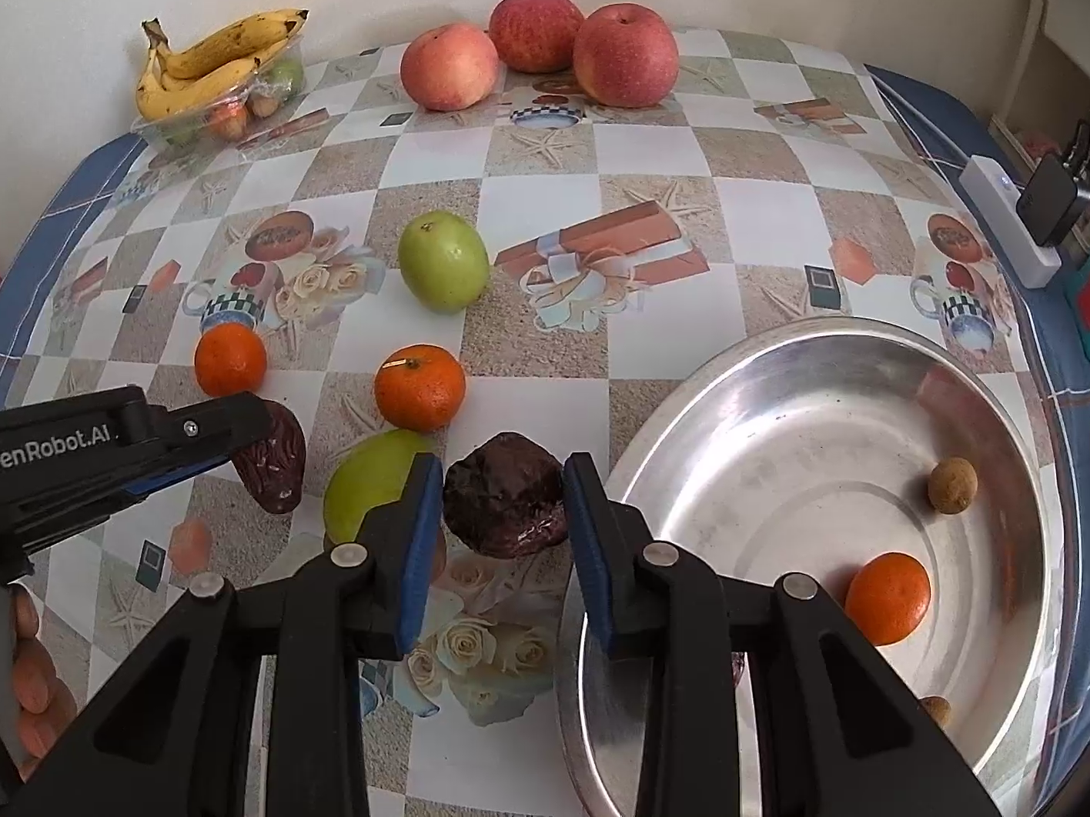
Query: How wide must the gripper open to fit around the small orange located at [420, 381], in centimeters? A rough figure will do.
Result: 4
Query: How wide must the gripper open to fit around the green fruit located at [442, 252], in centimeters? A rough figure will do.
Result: 4
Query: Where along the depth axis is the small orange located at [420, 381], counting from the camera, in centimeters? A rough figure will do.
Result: 18
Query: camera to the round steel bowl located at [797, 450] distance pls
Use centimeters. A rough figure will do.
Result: 17
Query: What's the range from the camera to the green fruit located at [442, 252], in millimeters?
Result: 189
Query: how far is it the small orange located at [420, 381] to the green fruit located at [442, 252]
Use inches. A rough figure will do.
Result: 2
